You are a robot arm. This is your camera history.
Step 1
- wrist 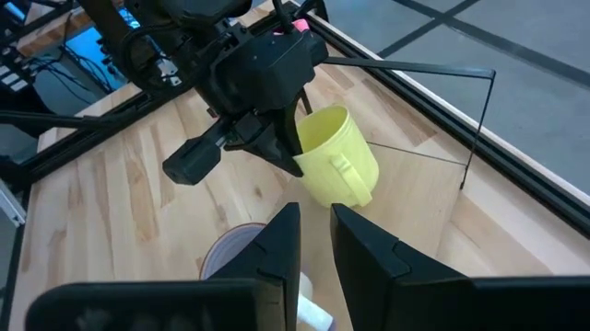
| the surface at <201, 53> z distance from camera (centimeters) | 22.4 |
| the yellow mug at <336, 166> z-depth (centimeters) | 28.6 |
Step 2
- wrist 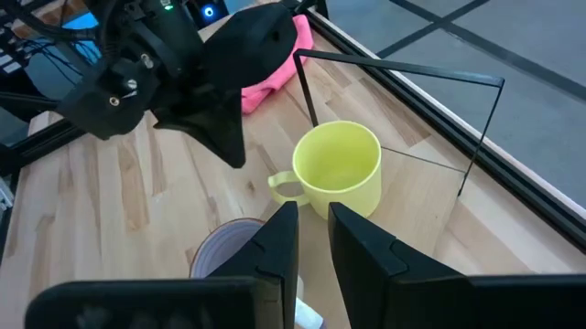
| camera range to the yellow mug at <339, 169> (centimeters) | 37.1 |
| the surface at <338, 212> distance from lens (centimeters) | 9.6 |
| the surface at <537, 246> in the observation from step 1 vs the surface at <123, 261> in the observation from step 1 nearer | surface at <537, 246> in the observation from step 1 |
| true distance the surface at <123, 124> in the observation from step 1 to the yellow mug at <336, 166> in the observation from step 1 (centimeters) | 59.8 |
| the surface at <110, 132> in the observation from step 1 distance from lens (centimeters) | 68.7 |
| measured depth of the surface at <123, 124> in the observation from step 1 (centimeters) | 68.7 |
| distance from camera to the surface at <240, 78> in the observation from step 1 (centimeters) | 22.8 |
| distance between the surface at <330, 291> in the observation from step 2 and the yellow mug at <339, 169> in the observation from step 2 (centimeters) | 14.1 |
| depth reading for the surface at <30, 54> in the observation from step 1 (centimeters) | 139.0 |
